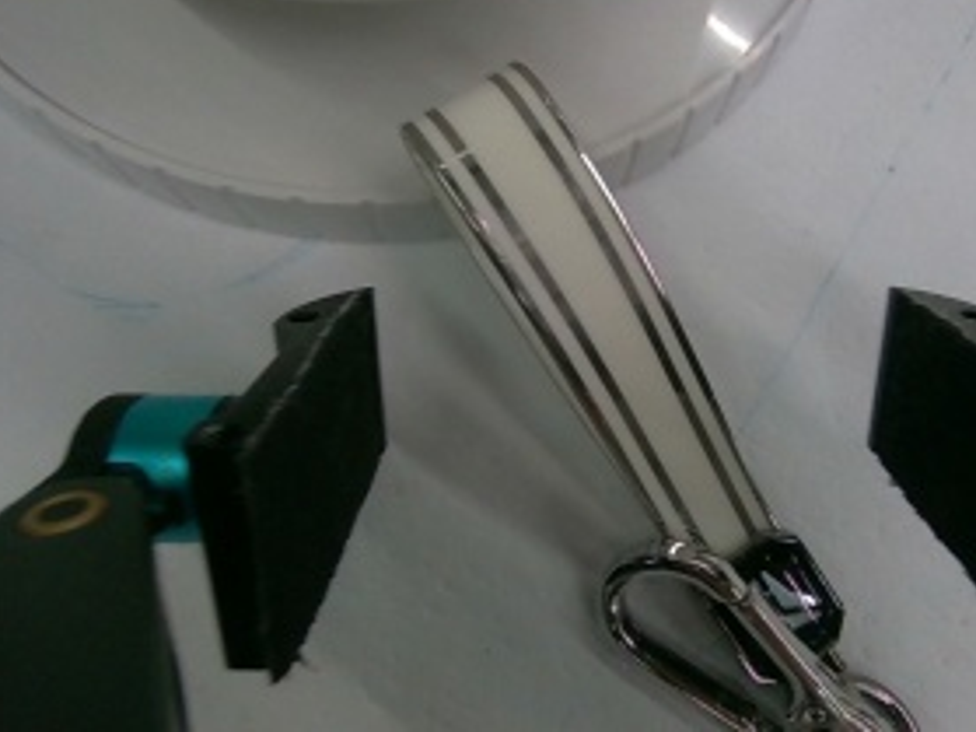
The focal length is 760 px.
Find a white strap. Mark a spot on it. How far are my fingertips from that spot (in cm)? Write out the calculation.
Where the fingertips would meet: pixel (608, 355), depth ≈ 11.2 cm
White strap: pixel (508, 173), depth ≈ 9.0 cm
Forward = object depth − fingertip depth = 9.0 − 11.2 = -2.2 cm
Right of the fingertips ≈ -1.3 cm
Down from the fingertips ≈ -2.3 cm
Total distance = √(forward² + right² + down²) = √((-2.2)² + (-1.3)² + (-2.3)²) = 3.4 cm
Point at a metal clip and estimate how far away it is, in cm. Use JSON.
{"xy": [820, 688], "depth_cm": 9.8}
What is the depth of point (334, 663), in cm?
10.5
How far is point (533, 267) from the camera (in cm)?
9.0
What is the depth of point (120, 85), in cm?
11.1
